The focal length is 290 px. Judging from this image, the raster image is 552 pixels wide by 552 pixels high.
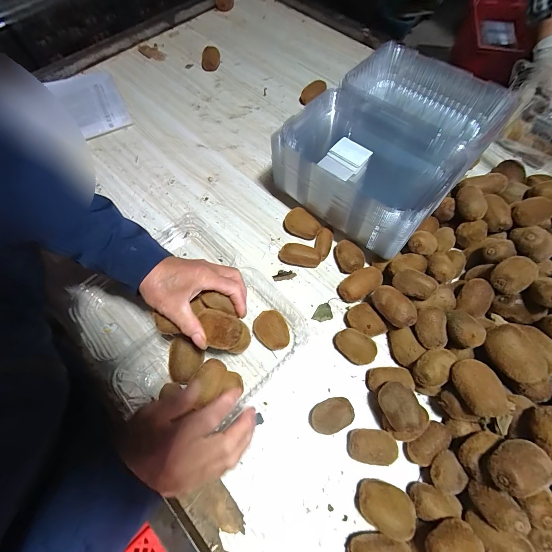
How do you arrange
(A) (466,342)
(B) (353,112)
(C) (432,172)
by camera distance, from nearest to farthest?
(A) (466,342) → (C) (432,172) → (B) (353,112)

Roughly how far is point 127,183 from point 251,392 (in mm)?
529

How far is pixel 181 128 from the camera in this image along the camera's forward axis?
0.75 meters

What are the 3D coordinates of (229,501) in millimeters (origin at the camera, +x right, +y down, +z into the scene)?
(-64, 307, 390)

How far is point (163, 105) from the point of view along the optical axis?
805mm

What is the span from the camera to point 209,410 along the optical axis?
0.29m

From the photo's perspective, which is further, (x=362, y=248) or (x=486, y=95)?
(x=486, y=95)

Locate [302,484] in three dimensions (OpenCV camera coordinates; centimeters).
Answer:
(3.8, 29.0, 39.8)

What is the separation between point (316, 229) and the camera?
0.55 m

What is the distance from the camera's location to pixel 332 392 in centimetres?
44.5

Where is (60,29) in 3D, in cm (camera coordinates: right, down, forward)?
(-72.4, -82.8, 95.9)

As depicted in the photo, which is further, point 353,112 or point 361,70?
point 361,70

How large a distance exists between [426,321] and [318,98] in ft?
1.52

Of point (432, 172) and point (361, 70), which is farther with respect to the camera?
point (361, 70)

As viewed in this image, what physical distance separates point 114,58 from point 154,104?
0.899 feet

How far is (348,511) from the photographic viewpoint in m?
0.38

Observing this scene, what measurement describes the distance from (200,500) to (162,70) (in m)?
1.11

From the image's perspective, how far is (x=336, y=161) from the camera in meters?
0.51

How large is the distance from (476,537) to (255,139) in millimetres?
806

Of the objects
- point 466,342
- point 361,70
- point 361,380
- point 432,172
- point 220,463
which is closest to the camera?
point 220,463

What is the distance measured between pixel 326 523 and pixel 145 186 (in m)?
0.69

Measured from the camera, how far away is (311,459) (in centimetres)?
40.9

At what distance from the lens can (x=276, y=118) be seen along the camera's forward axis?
770 mm
